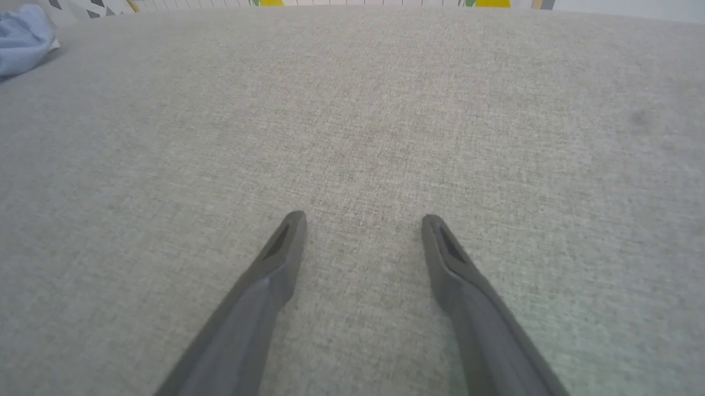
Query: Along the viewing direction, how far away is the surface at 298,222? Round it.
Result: The surface at 298,222 sits about 10 centimeters away.
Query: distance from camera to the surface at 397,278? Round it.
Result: It's about 10 centimeters away.
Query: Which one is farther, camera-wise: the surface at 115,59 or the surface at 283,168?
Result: The surface at 115,59 is the more distant one.
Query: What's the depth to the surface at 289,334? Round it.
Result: It's roughly 9 centimeters from the lens.
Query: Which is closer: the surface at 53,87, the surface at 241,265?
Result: Closer: the surface at 241,265
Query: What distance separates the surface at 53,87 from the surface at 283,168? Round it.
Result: Around 24 centimeters, point to point.
